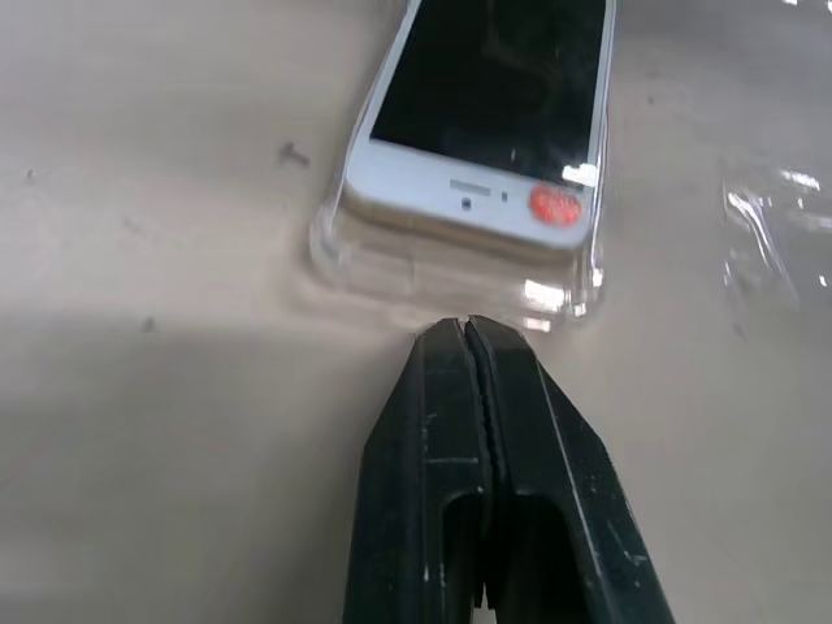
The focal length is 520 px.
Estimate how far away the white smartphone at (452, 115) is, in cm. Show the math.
Real span ≈ 5.7 cm
Edge pixels: (366, 109), (606, 126)
Span in pixels = √((606 − 366)² + (126 − 109)²) = 241 px
Distance = focal length × real span ÷ span in pixels = 520 × 5.7 ÷ 241 = 12.3 cm
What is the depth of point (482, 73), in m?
0.123
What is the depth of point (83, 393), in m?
0.087
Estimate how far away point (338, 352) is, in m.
0.096
